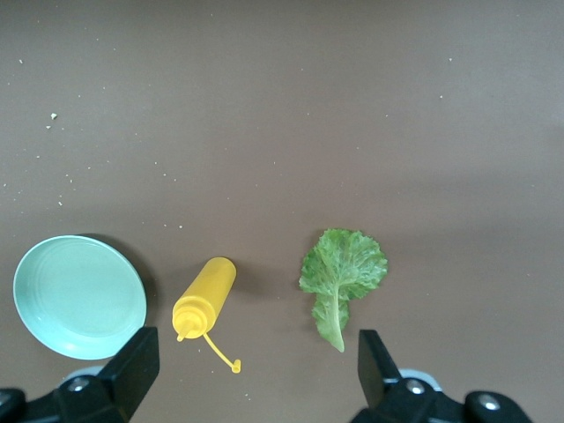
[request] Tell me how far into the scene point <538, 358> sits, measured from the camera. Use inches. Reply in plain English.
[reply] The z-distance from the camera to point <538, 358> is 20.1 in.
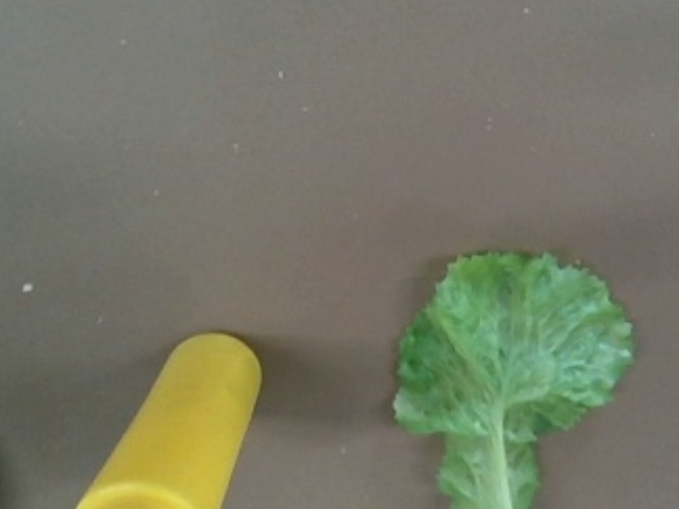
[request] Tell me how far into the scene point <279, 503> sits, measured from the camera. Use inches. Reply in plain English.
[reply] The z-distance from the camera to point <279, 503> is 18.0 in.
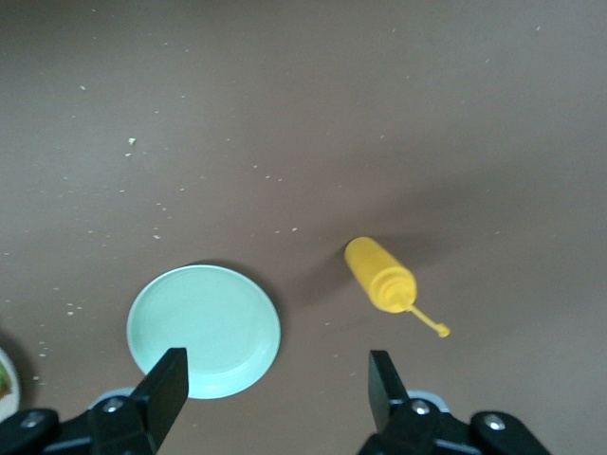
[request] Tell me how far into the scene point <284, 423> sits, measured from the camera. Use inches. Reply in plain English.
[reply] The z-distance from the camera to point <284, 423> is 22.2 in.
